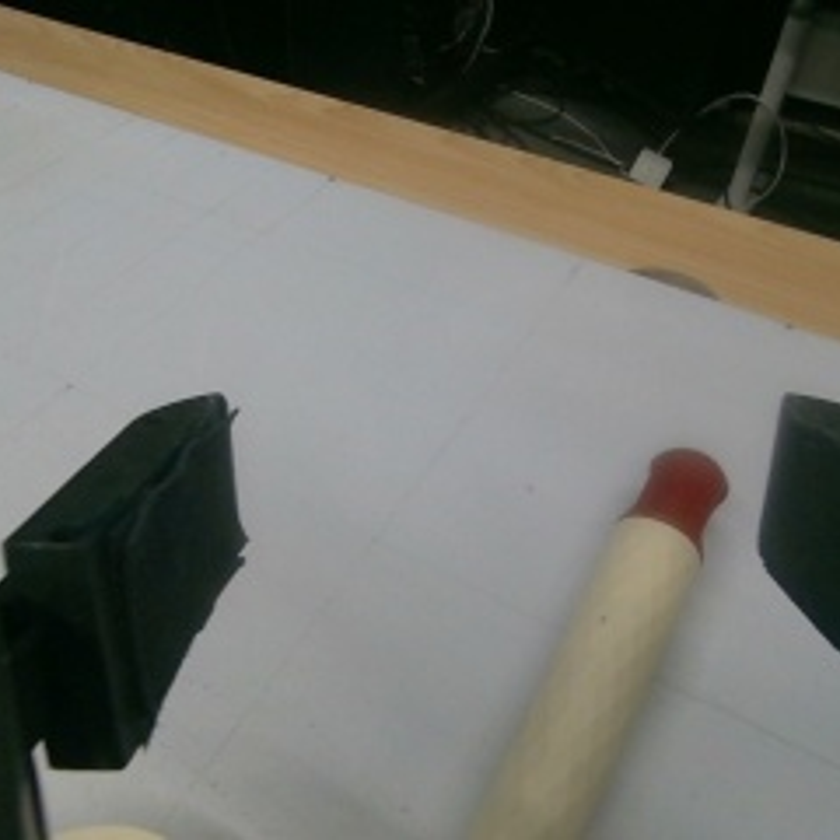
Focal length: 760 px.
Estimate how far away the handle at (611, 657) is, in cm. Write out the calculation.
Real size ≈ 2.0 cm
Endpoints: (566, 636), (648, 675)
Apparent size = sqrt((648 - 566)^2 + (675 - 636)^2) = 91 px
Depth = focal length * real size / apparent size = 760 * 2.0 / 91 = 16.7 cm
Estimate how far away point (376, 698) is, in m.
0.182
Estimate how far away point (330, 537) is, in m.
0.212
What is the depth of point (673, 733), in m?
0.176
